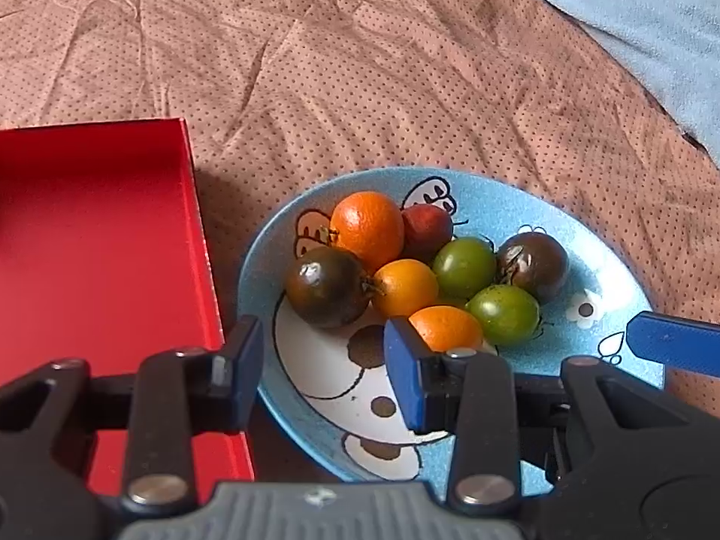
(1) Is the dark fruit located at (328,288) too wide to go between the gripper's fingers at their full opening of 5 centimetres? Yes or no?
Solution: no
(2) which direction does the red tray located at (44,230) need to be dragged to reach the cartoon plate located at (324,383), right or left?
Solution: right
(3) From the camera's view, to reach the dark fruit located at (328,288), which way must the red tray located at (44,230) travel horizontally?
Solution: right
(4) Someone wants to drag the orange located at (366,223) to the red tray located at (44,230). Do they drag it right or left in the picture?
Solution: left
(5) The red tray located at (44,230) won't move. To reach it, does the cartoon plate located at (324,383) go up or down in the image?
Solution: up
